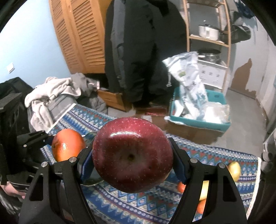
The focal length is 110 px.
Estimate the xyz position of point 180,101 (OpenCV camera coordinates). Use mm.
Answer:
(270, -56, 571)

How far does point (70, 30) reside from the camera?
2.026 feet

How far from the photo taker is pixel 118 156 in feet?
0.229

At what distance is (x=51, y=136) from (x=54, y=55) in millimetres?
1230

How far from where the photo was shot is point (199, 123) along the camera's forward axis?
1.429 ft

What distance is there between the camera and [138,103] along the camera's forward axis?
940 millimetres

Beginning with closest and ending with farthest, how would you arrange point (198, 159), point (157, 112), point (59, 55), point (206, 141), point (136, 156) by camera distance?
point (136, 156) < point (198, 159) < point (206, 141) < point (157, 112) < point (59, 55)

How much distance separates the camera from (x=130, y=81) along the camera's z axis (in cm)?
57.7

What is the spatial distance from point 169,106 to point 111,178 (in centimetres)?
80.8

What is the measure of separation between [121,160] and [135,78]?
54.0 cm

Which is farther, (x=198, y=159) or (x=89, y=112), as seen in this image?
(x=89, y=112)

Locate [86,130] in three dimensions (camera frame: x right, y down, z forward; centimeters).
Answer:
(-24.2, 9.6, 50.8)

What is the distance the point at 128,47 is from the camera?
18.50 inches

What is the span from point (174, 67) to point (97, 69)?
645 millimetres

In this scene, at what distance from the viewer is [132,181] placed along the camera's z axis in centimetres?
6.7

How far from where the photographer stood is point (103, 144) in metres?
0.072

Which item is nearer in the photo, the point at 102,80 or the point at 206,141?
the point at 206,141

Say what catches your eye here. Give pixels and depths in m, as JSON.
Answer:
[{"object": "dark red apple", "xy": [132, 153], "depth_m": 0.070}]
